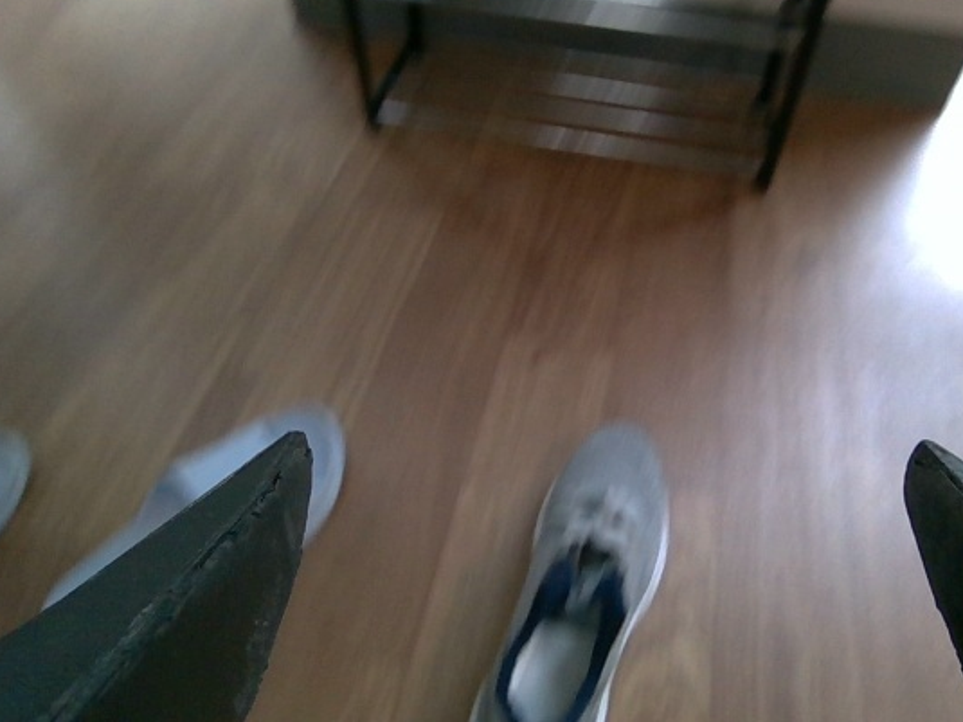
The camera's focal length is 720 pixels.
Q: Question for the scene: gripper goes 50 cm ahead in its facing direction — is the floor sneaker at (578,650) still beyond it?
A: no
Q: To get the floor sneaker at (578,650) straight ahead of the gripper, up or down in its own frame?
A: down
